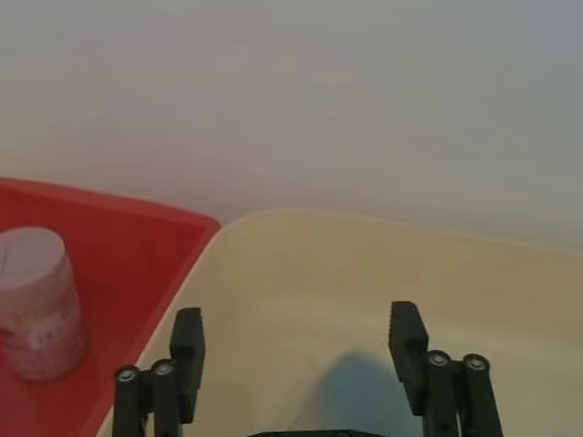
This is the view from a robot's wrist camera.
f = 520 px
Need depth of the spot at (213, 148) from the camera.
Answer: 40.2 cm.
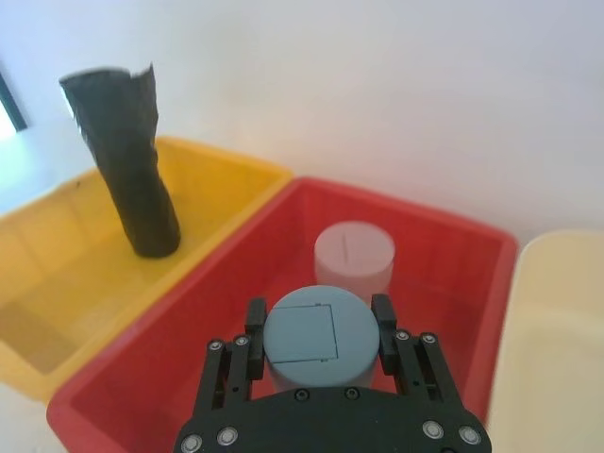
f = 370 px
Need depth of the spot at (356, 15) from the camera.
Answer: 31.5 cm.
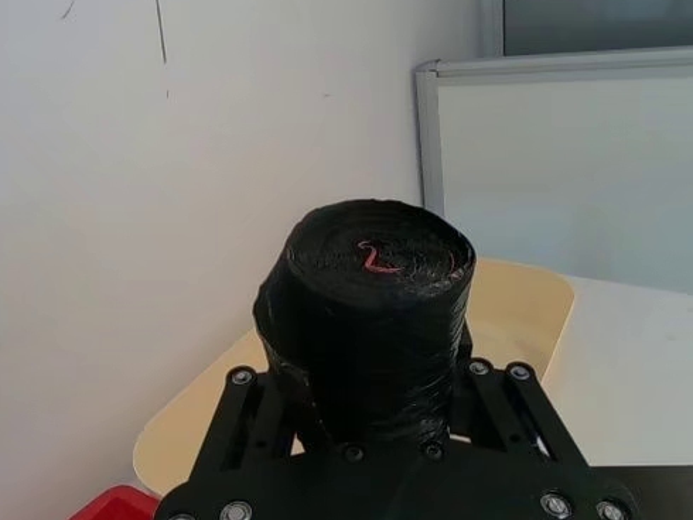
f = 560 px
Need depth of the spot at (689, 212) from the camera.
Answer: 73.5 cm.
